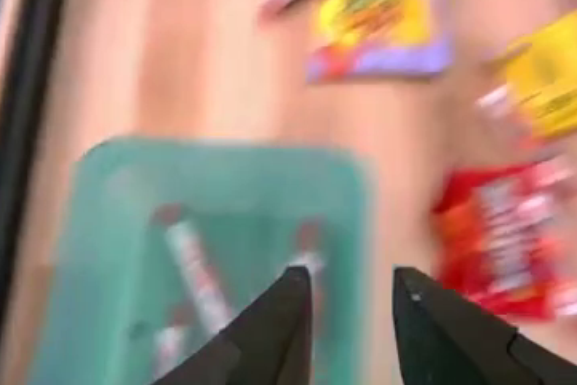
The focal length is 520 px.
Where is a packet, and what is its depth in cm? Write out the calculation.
Location: (382, 39)
Opposite edges: (316, 19), (441, 14)
Span in the image = √((441 − 316)² + (19 − 14)²) = 125 px
Actual span ≈ 7.7 cm
Depth = focal length × actual span ÷ span in the image = 520 × 7.7 ÷ 125 = 32.0 cm
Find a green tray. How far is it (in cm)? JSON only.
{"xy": [250, 190], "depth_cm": 25.5}
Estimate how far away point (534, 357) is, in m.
0.067
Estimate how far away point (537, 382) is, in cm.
6.0
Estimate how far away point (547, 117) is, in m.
0.284
